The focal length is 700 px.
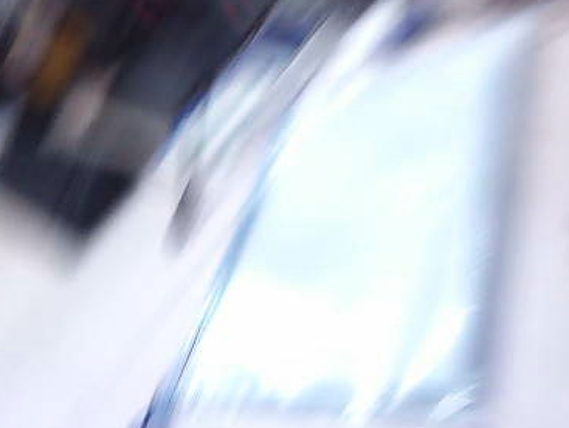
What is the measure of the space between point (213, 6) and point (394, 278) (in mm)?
544

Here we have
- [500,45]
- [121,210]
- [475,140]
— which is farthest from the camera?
[121,210]

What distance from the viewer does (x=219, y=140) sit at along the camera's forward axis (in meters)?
0.691

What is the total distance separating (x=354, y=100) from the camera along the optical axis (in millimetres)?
621

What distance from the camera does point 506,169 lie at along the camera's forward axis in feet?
1.491

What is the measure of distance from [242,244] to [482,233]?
214 mm

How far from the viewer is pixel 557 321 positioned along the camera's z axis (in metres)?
0.358

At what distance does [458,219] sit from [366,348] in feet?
0.337

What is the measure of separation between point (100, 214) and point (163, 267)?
0.180 m

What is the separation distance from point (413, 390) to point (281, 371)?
0.331 ft

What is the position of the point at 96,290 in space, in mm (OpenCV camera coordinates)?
(-179, 73, 669)

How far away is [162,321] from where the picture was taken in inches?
22.50

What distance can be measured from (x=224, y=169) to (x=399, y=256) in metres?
0.260

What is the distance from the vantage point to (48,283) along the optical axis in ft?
2.432

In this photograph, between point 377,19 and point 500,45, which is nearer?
point 500,45

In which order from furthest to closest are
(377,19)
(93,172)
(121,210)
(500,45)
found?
1. (93,172)
2. (121,210)
3. (377,19)
4. (500,45)

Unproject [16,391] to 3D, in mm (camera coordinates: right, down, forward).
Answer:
(-243, 161, 632)

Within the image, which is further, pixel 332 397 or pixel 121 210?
pixel 121 210

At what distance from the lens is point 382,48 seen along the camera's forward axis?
0.645 meters

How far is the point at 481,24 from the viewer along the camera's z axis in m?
0.580

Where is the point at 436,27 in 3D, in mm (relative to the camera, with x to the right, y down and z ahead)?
(129, -158, 612)

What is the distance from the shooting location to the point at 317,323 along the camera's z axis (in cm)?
46.2

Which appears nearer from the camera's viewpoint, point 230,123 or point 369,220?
point 369,220
